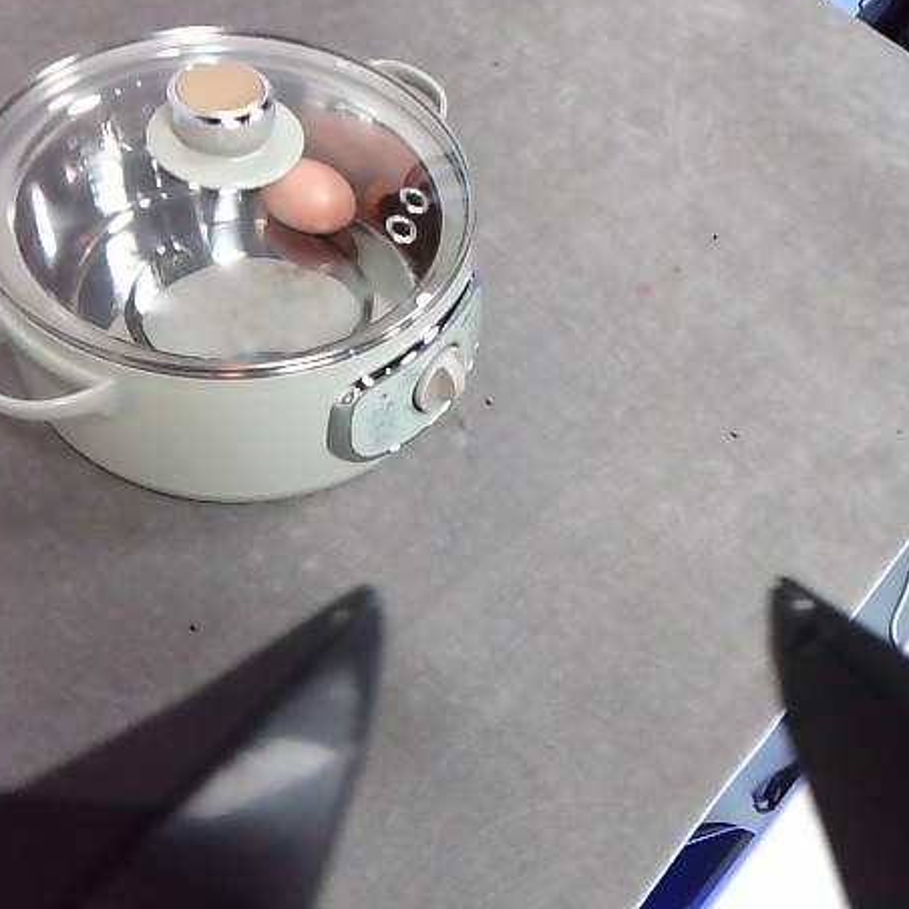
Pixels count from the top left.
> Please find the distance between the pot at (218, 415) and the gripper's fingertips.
33.1 cm
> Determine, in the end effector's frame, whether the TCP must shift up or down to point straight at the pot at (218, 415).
down
